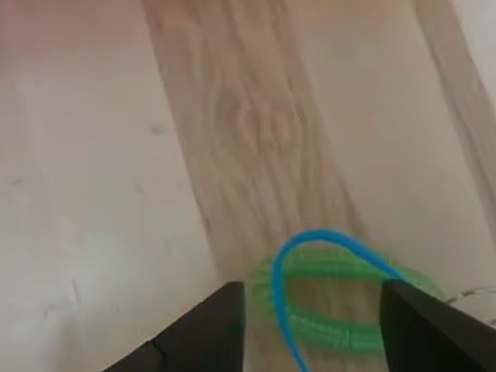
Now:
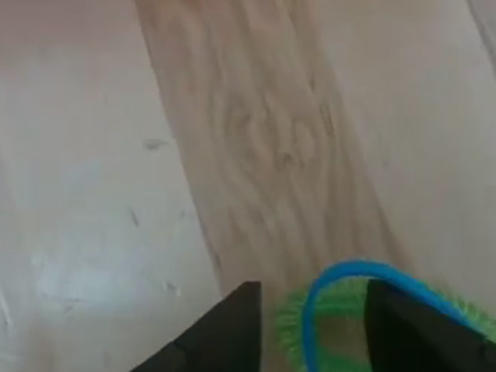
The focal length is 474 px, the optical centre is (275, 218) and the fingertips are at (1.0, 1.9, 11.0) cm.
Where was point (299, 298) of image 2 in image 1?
[273, 259]
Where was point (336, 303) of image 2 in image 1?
[305, 266]
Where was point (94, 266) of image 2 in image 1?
[107, 228]
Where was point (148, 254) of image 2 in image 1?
[150, 219]
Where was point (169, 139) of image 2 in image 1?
[170, 125]
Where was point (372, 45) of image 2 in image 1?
[341, 56]
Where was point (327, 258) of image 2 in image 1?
[298, 226]
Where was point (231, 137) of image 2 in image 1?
[221, 126]
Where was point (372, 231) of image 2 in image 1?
[336, 205]
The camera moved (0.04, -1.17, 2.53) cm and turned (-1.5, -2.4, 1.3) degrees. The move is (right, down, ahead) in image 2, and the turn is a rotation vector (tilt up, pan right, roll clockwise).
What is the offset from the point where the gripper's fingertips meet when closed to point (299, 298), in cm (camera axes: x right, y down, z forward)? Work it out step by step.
Match in image 1: (273, 259)
Lens distortion: small
Without the rotation = (273, 259) rotated by (1.5, 2.4, -1.3) degrees = (294, 246)
Parallax in y = 246 - 298 = -52 px
Pixels from centre = 246 - 218 = 28 px
Depth = (focal length · move down - pixels from centre · move ahead) / parallax = (474 · (-1.17) - 28 · 2.53) / (-52) = (-554.58 - 70.84) / (-52) = -625.42 / (-52) = 12.0 cm
Right of the camera = (x - centre x) · depth / focal length = (299 - 275) · 12.0 / 474 = 0.6 cm
Down from the camera = (y - centre y) · depth / focal length = (298 - 218) · 12.0 / 474 = 2.0 cm
Offset = (right, down, depth) - fingertips = (0.6, 2.0, 12.0) - (1.0, 1.9, 11.0) = (-0.4, 0.1, 1.0) cm
Would closing now pinch that exact spot? maybe
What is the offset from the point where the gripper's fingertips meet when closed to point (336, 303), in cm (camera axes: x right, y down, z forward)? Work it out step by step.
Match in image 1: (305, 266)
Lens distortion: small
Without the rotation = (305, 266) rotated by (1.5, 2.4, -1.3) degrees = (326, 253)
Parallax in y = 253 - 303 = -50 px
Pixels from centre = 253 - 218 = 35 px
Depth = (focal length · move down - pixels from centre · move ahead) / parallax = (474 · (-1.17) - 35 · 2.53) / (-50) = (-554.58 - 88.55) / (-50) = -643.13 / (-50) = 12.9 cm
Right of the camera = (x - centre x) · depth / focal length = (336 - 275) · 12.9 / 474 = 1.7 cm
Down from the camera = (y - centre y) · depth / focal length = (303 - 218) · 12.9 / 474 = 2.3 cm
Offset = (right, down, depth) - fingertips = (1.7, 2.3, 12.9) - (1.0, 1.9, 11.0) = (0.7, 0.4, 1.9) cm
Would closing now pinch that exact spot? no
